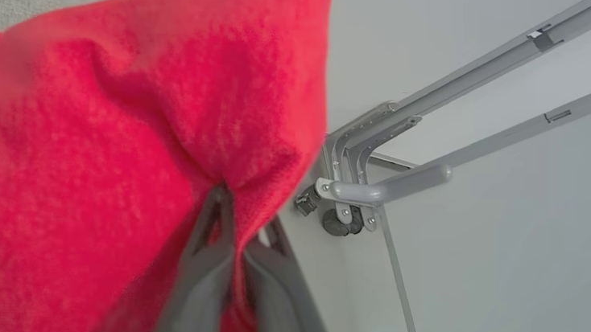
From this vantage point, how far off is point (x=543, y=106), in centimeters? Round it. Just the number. 72
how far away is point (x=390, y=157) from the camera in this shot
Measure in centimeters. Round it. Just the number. 93
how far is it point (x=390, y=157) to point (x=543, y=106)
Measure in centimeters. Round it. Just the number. 30
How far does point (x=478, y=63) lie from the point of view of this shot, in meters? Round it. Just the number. 0.70
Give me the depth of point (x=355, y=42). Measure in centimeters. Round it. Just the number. 64
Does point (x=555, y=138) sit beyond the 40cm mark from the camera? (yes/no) yes
